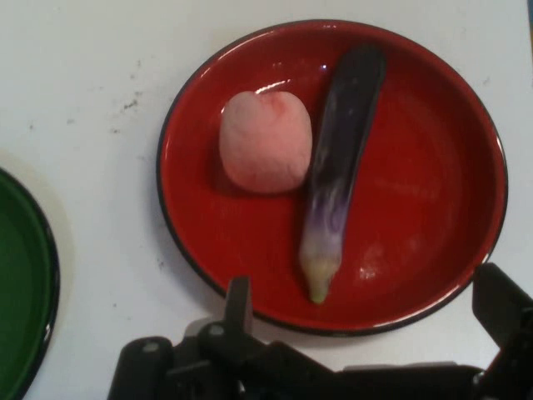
How wide should I open the fingers to get around the dark purple eggplant near column 360, row 71? Round it.
3 centimetres
The dark purple eggplant near column 360, row 71 length? Round it.
19 centimetres
What's the camera depth reading for the green plate near column 28, row 253? Round it.
35 centimetres
